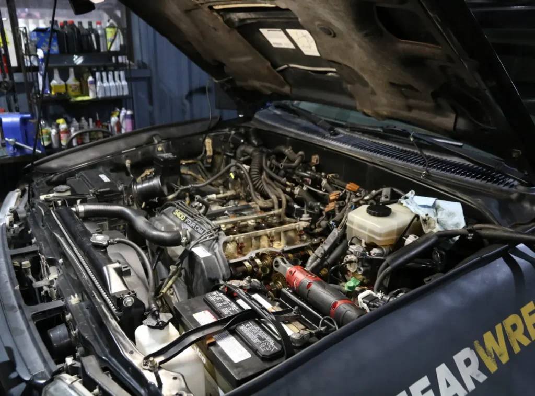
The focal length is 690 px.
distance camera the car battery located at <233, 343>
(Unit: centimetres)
135.5
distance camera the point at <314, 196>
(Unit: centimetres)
194.9
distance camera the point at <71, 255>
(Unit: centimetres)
158.8
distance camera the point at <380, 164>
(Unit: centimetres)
179.8
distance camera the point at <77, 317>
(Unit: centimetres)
144.7
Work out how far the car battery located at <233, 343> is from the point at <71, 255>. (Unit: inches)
18.8
